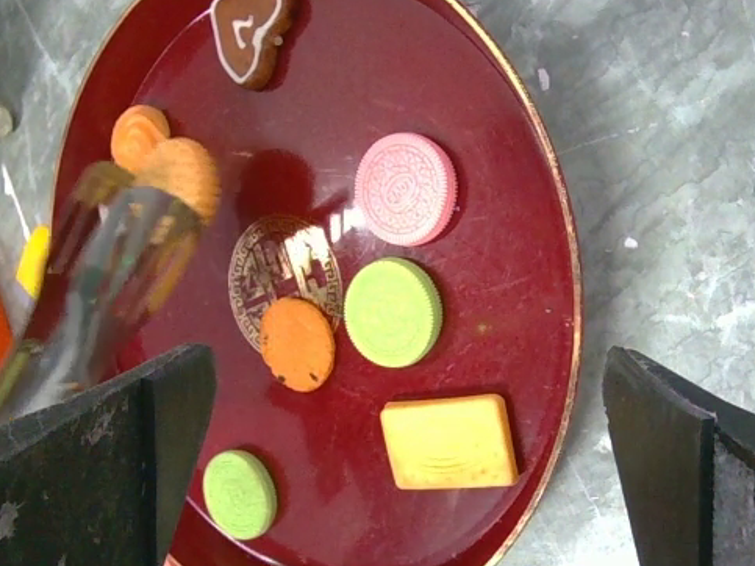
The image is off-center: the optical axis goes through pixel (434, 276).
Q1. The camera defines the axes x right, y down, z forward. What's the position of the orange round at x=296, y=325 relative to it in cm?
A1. [-6.2, 2.2, 30.6]

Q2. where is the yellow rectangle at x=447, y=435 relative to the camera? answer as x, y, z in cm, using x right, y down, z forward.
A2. [0.5, 6.3, 26.8]

